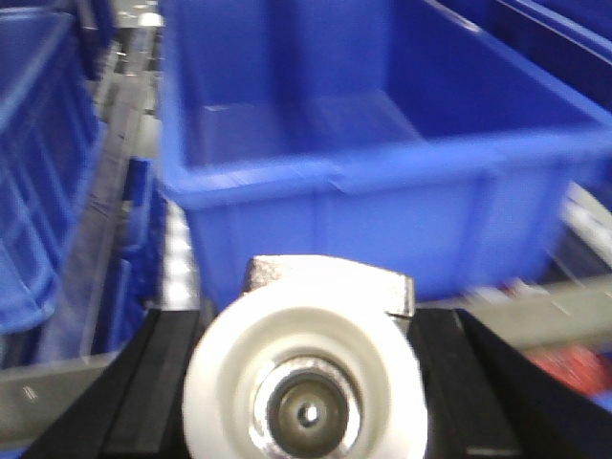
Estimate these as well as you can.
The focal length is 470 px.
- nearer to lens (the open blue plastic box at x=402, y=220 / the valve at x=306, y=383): valve
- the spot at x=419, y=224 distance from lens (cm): 37
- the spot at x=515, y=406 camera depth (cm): 8
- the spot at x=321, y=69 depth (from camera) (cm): 73
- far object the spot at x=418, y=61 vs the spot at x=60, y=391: spot at x=418, y=61
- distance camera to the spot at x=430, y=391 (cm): 9
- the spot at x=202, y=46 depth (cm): 73
